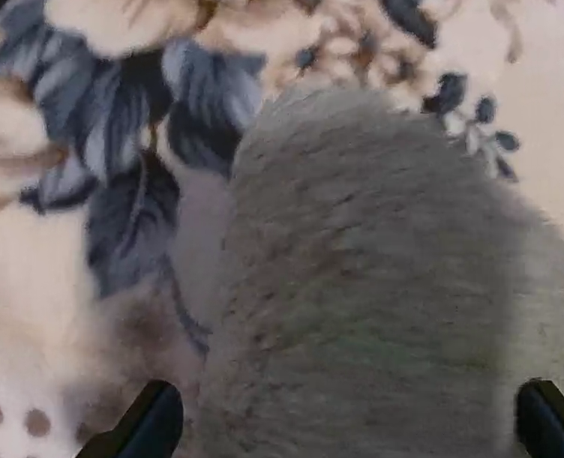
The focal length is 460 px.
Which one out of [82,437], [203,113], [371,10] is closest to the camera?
[82,437]

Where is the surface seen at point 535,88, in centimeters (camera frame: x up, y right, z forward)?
(9.1, 15.5, 24.3)

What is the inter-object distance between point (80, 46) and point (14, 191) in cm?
6.7

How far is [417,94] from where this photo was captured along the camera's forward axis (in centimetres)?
21.6

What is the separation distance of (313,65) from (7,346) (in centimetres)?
18.0

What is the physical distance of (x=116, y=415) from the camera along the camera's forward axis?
0.158 m

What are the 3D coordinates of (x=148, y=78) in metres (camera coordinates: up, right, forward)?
(0.064, -0.059, 0.183)

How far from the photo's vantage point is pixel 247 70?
196 millimetres

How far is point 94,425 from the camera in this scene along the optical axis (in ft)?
0.508

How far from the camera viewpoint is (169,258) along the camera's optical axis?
0.175 meters

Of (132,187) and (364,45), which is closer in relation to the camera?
(132,187)

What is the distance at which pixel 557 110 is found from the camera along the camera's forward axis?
246mm

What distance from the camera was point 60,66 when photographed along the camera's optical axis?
6.74 inches

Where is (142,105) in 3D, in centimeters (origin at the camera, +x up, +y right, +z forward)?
(5.2, -6.0, 18.0)

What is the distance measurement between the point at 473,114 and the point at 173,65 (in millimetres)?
155

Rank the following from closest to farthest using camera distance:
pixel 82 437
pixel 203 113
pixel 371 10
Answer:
pixel 82 437
pixel 203 113
pixel 371 10

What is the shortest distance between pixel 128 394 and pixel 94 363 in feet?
0.058

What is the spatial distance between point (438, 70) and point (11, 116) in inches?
8.22

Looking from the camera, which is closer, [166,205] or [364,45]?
[166,205]

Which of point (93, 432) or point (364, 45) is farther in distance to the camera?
point (364, 45)

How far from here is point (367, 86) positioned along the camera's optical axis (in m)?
0.209

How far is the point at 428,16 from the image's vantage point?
8.98 inches
